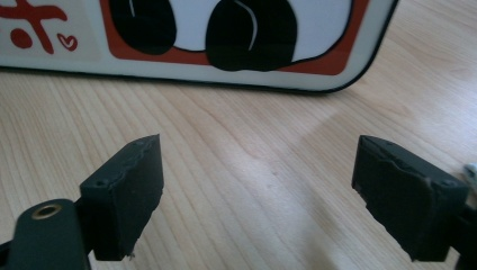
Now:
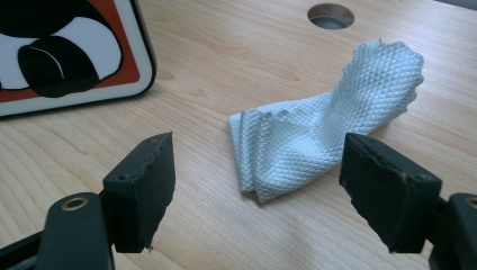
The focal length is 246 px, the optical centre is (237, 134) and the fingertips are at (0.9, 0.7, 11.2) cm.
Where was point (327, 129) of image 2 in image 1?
out of view
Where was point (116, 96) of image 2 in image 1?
[298, 87]
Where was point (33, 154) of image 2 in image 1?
[188, 138]
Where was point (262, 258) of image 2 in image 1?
out of view
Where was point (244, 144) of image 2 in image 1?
out of view
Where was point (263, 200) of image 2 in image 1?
out of view
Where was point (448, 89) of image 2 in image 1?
out of view
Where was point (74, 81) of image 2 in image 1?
[260, 56]
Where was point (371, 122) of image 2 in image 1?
out of view
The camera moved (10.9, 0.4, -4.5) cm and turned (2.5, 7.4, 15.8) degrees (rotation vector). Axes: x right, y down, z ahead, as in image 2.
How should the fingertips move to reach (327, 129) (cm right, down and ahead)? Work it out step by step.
Same point in image 1: out of view, so can't triangulate
Depth ≈ 15.6 cm
Right of the camera = (x - centre x) · depth / focal length = (327 - 237) · 15.6 / 246 = 5.7 cm
Down from the camera = (y - centre y) · depth / focal length = (129 - 134) · 15.6 / 246 = -0.3 cm
Offset = (right, down, depth) - fingertips = (5.7, -0.3, 15.6) - (0.9, 0.7, 11.2) = (4.8, -1.0, 4.4) cm
Is that point where the fingertips would close? no
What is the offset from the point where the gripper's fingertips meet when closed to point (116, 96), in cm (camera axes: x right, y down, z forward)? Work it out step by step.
Same point in image 1: (298, 87)
Lens distortion: small
Corrected for the turn = (298, 87) rotated by (-2.5, -7.4, -15.8) degrees = (252, 89)
Disparity in x = 252 - 116 = 136 px
Pixels from centre = 252 - 237 = 15 px
Depth = (focal length · move right - pixels from centre · move ahead) / disparity = (246 · 10.9 - 15 · (-4.5)) / 136 = (2681.4 - (-67.5)) / 136 = 2748.9 / 136 = 20.2 cm
Right of the camera ≈ -10.1 cm
Down from the camera ≈ -3.2 cm
Offset = (right, down, depth) - fingertips = (-10.1, -3.2, 20.2) - (0.9, 0.7, 11.2) = (-11.0, -3.9, 9.0) cm
Is that point where the fingertips would close? no
